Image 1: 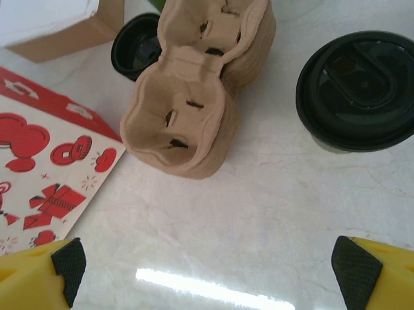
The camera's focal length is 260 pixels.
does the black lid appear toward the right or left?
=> Right
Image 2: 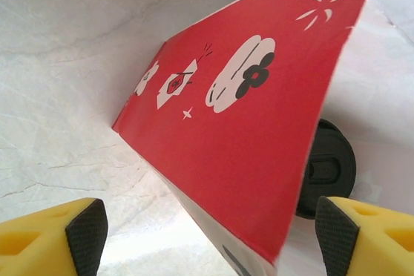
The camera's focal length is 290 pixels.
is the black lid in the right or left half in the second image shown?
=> Right
